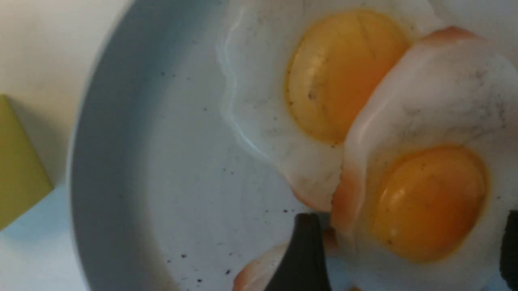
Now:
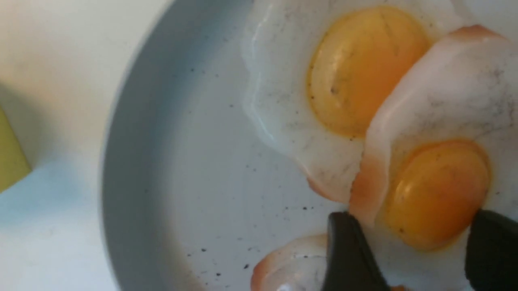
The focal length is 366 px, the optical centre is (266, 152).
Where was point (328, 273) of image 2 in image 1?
on the gripper
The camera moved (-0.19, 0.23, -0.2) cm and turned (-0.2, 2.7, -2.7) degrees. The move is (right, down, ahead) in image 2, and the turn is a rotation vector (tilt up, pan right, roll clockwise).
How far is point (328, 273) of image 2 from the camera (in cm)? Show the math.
Same point in image 1: it moves with the camera, so can't triangulate
Depth ≈ 8.6 cm
